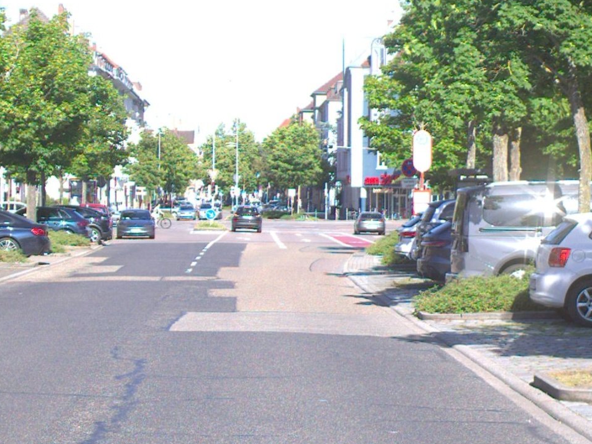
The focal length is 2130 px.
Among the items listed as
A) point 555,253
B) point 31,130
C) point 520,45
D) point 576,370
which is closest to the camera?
point 576,370

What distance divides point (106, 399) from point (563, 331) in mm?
10962

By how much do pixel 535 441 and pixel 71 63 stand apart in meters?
50.1

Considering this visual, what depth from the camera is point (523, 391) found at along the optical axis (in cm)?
1805

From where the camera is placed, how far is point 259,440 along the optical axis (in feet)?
44.8

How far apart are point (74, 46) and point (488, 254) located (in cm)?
3409

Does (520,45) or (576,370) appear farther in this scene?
(520,45)

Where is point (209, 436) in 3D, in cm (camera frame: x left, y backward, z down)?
(56, -1376, 138)

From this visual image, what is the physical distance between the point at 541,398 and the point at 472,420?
6.16 ft

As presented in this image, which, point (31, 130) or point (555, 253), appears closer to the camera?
point (555, 253)

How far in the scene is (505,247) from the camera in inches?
1204

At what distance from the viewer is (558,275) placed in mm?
27012

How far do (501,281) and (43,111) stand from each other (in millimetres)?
34949

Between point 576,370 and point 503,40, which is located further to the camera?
point 503,40

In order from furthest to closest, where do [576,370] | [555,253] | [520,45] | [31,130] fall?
[31,130] → [520,45] → [555,253] → [576,370]

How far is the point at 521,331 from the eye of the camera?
2648cm

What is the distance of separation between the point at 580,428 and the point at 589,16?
14.2m

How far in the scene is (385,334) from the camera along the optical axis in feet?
84.7

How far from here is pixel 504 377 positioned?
19544 mm

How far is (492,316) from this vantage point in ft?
92.9

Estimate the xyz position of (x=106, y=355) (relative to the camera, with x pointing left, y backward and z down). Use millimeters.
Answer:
(1855, -20766, 1294)

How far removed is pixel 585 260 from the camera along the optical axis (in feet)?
87.1

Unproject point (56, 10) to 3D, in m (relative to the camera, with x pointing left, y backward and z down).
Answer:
(8.36, -74.51, -7.34)
